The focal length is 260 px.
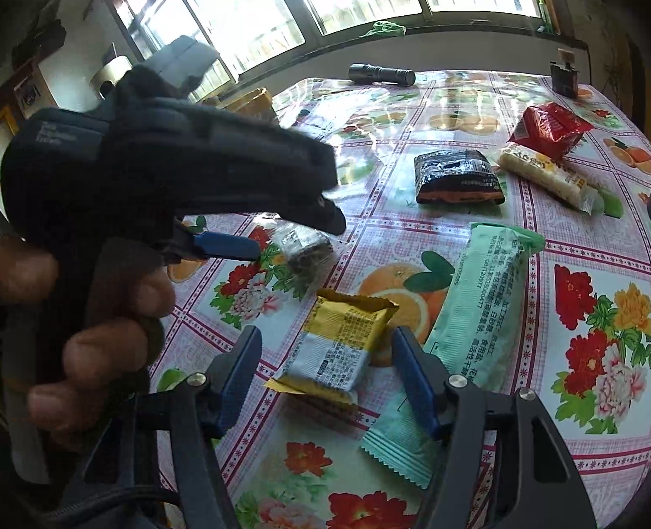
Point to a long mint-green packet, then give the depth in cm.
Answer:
(481,309), 9.2 cm

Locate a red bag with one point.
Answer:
(547,126)

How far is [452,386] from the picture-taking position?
0.069m

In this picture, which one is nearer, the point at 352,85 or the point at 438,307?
the point at 438,307

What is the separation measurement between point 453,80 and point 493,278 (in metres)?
0.455

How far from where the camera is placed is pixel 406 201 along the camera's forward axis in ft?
0.601

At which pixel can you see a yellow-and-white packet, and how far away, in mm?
(340, 350), 117 mm

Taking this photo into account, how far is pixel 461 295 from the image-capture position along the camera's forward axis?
0.101 meters

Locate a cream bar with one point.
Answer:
(547, 176)

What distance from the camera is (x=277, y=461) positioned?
0.334 ft

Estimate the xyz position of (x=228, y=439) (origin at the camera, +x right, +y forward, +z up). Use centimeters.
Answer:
(-5.7, 11.7, -10.3)

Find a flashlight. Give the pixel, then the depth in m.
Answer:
(381, 75), 0.405 m

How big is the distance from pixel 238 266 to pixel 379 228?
0.397ft

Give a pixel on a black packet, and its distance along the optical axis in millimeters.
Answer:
(456, 176), 155 millimeters

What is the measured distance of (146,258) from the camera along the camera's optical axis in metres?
0.077

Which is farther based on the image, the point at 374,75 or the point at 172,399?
the point at 374,75

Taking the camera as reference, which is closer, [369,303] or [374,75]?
[369,303]

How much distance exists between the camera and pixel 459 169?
157 millimetres

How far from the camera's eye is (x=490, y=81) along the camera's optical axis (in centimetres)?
29.9

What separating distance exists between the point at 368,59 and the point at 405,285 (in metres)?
1.224

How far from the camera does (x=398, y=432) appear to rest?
0.272 ft

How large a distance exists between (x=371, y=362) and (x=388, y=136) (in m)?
0.247

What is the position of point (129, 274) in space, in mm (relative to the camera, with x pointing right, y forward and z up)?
(-69, 71, -3)
